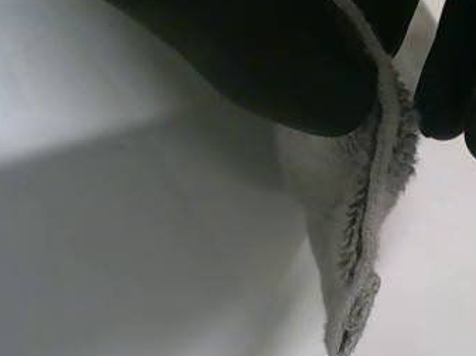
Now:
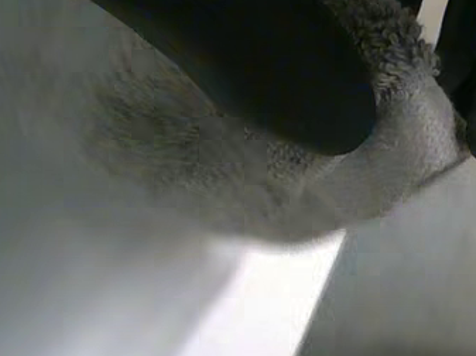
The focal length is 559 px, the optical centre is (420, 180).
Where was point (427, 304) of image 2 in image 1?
out of view
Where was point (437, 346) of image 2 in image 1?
out of view
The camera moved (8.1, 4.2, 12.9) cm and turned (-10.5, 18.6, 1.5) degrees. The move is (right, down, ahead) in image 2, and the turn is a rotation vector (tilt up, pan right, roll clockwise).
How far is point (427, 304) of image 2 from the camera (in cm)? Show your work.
Same point in image 1: out of view, so can't triangulate
Depth ≈ 78.0 cm
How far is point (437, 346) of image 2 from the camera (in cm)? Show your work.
Same point in image 1: out of view, so can't triangulate
Depth ≈ 79.9 cm
